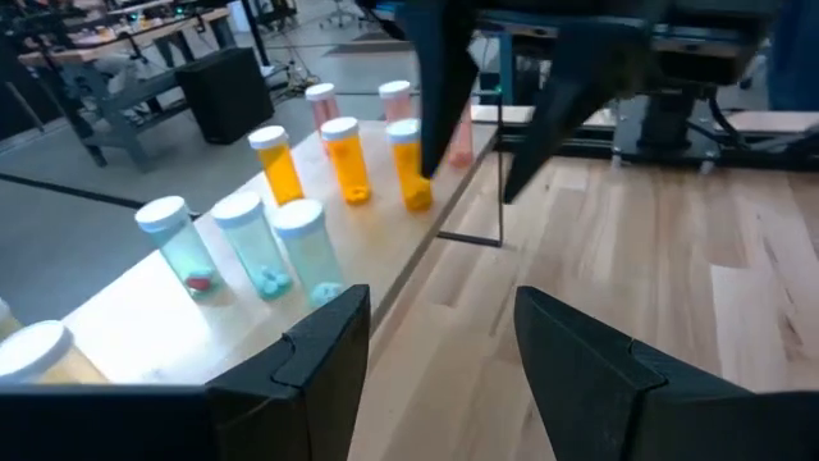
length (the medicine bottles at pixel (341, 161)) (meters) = 0.065
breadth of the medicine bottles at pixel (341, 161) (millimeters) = 24
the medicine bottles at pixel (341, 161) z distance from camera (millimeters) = 304
